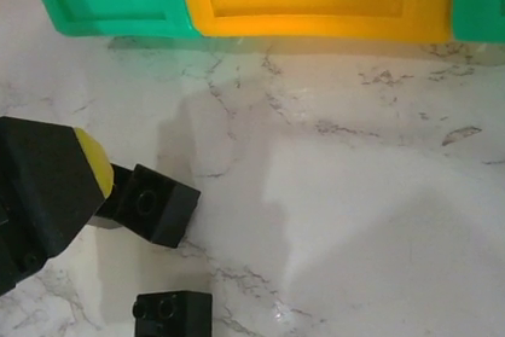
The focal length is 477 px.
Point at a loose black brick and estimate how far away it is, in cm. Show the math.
Location: (171, 328)
Edge pixels: (134, 327), (211, 327)
Apparent span = 211 - 134 = 77 px
Physical span ≈ 3.6 cm
Depth = focal length × physical span / apparent span = 477 × 3.6 / 77 = 22.3 cm
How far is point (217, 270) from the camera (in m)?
0.229
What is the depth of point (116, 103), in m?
0.298
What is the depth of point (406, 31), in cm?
17.0
